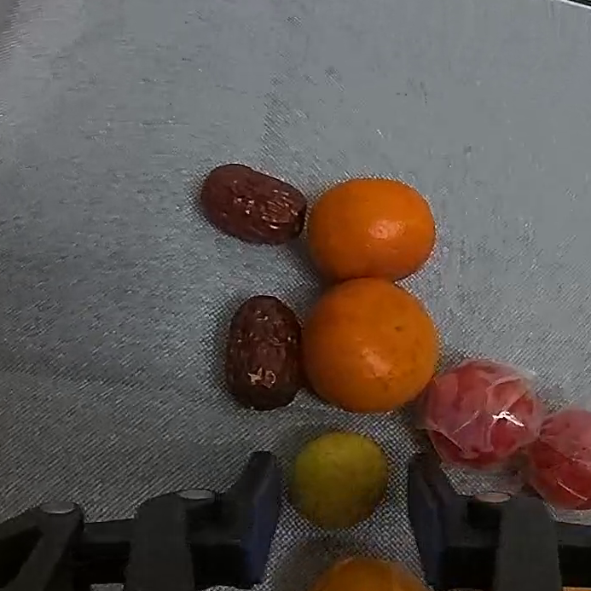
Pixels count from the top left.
Jaw opening for the orange located at column 367, row 342 in centimeters? Answer: ~3.8 cm
In this picture, how far from the camera is the small yellow-brown round fruit located at column 339, row 473 in centimeters? Answer: ~16.3 cm
I'd like the distance from the camera to the pink fruit located at column 576, row 458. Report lengths in centimeters. Answer: ~17.0 cm
